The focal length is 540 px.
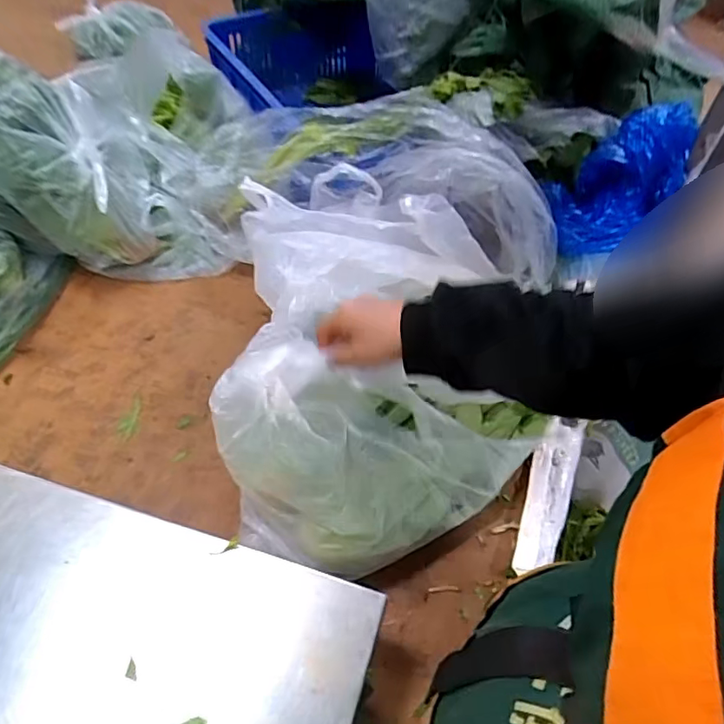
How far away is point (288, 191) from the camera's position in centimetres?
85.7

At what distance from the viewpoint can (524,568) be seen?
607mm

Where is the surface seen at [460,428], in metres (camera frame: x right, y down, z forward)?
(0.116, 0.078, 0.638)

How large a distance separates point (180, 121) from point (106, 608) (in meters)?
0.800

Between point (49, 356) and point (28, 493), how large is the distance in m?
0.328

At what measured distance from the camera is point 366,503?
0.564 meters

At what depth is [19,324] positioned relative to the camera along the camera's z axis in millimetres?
778

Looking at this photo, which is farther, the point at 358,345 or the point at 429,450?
the point at 429,450

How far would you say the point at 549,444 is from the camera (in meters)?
0.714

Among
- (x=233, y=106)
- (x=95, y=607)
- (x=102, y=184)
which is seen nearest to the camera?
(x=95, y=607)

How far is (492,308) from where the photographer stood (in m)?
0.501

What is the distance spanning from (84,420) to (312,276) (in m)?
0.357

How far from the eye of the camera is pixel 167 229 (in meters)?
0.895

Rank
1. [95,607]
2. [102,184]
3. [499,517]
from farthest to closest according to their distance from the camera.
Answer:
1. [102,184]
2. [499,517]
3. [95,607]

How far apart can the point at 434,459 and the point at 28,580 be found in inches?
15.89

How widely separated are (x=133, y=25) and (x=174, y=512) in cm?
108.2

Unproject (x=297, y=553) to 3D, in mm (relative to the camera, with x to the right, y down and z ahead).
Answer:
(-68, 201, 576)

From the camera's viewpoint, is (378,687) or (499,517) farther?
(499,517)

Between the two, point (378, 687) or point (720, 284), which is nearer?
point (720, 284)

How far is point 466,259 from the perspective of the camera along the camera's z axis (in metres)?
0.763

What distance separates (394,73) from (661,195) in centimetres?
62.5

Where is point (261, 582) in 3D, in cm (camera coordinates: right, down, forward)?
(-8.8, 19.3, 48.3)

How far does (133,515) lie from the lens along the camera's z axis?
1.670 ft
